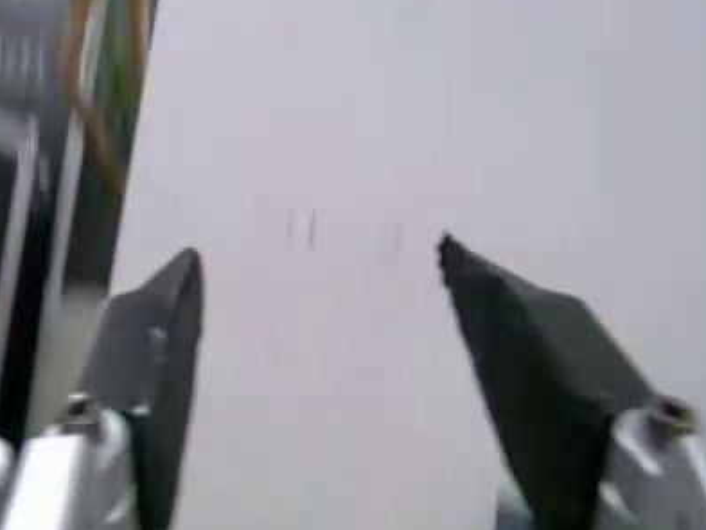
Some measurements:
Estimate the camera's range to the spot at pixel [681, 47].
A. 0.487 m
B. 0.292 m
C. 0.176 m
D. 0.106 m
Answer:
A
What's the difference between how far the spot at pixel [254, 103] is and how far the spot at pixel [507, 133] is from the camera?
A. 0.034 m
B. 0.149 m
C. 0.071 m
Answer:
B
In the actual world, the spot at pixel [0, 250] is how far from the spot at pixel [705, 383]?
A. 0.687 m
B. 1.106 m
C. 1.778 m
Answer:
B
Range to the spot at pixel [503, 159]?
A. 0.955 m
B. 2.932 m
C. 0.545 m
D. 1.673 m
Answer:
C
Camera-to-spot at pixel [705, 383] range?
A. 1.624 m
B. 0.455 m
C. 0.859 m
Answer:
B
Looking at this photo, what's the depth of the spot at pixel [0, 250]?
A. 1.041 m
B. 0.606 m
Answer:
A
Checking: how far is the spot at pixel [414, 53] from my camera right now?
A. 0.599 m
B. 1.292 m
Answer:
A
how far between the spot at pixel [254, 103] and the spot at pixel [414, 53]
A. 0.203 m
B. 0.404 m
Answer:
A
